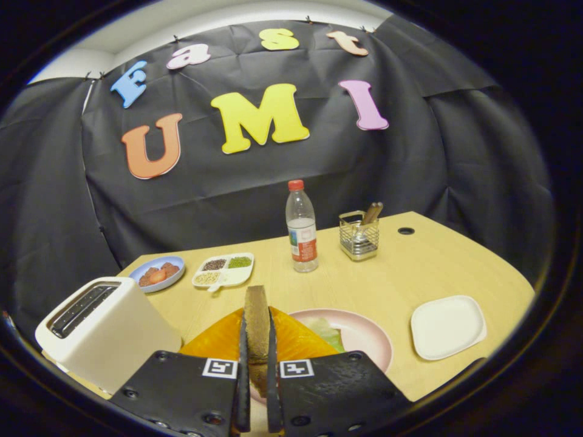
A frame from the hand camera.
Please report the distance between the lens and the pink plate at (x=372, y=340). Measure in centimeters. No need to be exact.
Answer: 21 centimetres
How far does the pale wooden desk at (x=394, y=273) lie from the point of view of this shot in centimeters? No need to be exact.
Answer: 38 centimetres
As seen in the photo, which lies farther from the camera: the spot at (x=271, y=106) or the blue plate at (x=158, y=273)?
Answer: The spot at (x=271, y=106)
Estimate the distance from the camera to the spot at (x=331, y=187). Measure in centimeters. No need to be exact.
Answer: 79 centimetres
